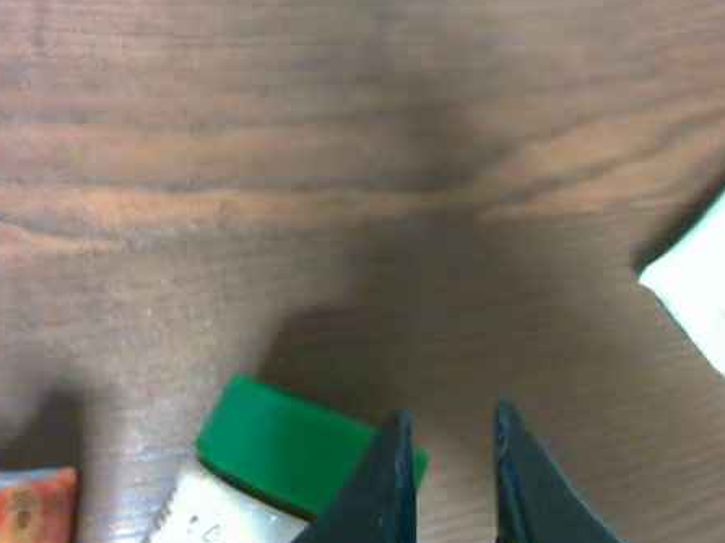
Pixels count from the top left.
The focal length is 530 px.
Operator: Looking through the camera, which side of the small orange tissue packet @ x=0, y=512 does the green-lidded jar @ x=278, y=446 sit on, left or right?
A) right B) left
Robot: A) right
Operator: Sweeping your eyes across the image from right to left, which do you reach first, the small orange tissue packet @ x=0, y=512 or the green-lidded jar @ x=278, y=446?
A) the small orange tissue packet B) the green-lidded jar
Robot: B) the green-lidded jar
